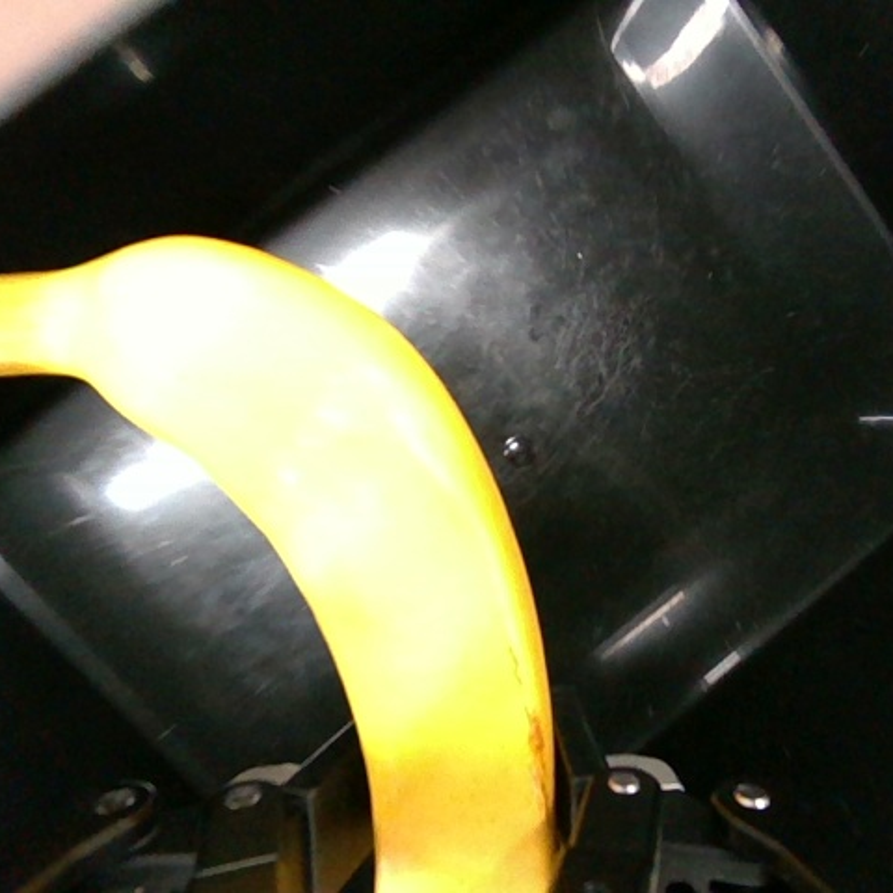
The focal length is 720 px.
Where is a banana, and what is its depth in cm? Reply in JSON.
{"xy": [367, 540], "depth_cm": 10.2}
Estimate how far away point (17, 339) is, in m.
0.109
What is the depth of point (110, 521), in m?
0.226
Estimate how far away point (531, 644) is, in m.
0.108
